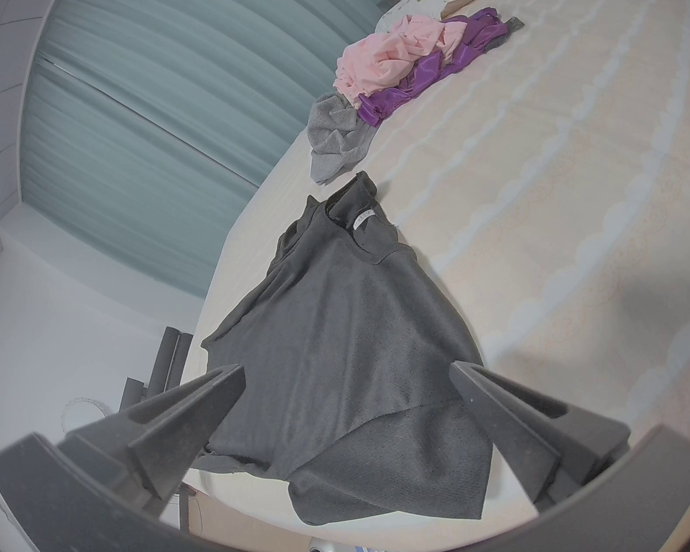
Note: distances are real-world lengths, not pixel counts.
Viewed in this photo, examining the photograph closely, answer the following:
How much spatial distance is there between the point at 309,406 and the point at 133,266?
111.45 inches

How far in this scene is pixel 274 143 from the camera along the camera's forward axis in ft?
4.498

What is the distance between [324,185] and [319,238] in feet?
0.623

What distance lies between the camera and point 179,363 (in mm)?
1884

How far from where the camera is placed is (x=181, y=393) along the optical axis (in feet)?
0.198

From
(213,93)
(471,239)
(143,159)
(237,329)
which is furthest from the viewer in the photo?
(143,159)

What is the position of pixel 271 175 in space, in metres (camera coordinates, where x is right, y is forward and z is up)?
(-0.397, 1.117, 0.539)

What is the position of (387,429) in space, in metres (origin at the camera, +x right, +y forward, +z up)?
(0.028, 0.134, -0.102)

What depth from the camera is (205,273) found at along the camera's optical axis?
2161 millimetres

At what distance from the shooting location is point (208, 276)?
86.26 inches

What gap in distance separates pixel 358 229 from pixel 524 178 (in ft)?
0.593

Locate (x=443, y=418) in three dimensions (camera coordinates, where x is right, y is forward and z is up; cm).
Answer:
(5.6, 11.2, -8.2)

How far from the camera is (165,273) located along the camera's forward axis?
2.053 meters

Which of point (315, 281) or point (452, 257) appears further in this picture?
point (315, 281)

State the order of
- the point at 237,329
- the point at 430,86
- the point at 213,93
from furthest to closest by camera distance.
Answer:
the point at 213,93 > the point at 237,329 > the point at 430,86

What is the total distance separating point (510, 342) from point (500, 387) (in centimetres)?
6.3

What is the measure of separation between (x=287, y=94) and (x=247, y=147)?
459mm

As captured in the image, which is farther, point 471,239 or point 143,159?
point 143,159

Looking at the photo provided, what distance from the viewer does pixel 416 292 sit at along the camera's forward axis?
0.564 ft

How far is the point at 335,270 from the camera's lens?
0.267 m

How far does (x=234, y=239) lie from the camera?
3.563 feet

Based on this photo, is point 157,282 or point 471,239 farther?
point 157,282

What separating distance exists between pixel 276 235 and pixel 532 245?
50.4 cm
